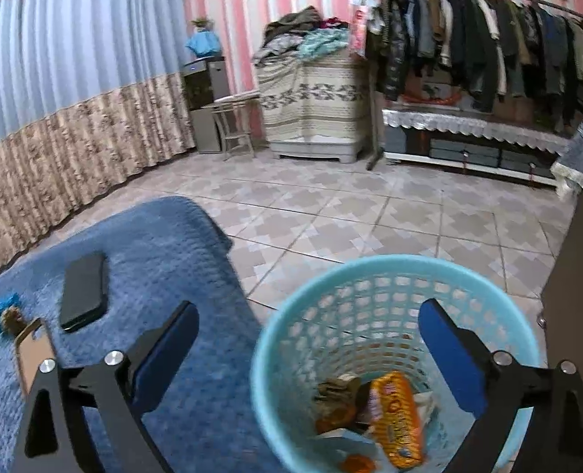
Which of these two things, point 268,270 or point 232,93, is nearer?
point 268,270

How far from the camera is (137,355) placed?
70 millimetres

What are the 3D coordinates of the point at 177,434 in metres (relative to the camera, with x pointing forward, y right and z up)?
(0.154, -0.088, -0.151)

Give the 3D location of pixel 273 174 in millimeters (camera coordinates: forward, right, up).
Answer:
(1942, -130, 449)

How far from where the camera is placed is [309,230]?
1259 millimetres

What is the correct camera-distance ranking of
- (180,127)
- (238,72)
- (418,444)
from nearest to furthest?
(418,444) < (238,72) < (180,127)

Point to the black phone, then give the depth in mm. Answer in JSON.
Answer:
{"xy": [84, 290], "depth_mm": 282}

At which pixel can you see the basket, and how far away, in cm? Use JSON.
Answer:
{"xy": [302, 317], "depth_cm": 25.9}

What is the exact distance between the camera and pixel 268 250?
118.4 cm

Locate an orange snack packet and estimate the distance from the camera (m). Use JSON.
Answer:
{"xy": [397, 419], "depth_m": 0.267}

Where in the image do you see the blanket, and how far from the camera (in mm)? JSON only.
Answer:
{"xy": [182, 250], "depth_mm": 360}

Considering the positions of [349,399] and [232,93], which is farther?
[232,93]

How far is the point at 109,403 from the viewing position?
0.154 feet

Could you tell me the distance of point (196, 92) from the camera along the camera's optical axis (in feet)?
7.994

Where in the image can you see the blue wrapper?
(0, 310)

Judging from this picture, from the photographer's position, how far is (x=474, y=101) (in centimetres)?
149.6

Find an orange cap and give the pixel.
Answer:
[357, 465]

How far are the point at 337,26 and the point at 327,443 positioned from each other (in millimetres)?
2247

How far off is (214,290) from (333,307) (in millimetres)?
139

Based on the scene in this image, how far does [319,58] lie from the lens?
5.094 feet

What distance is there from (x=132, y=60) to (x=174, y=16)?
2.462 feet

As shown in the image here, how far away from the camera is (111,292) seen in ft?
0.958

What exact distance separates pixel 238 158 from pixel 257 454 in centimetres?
246.5
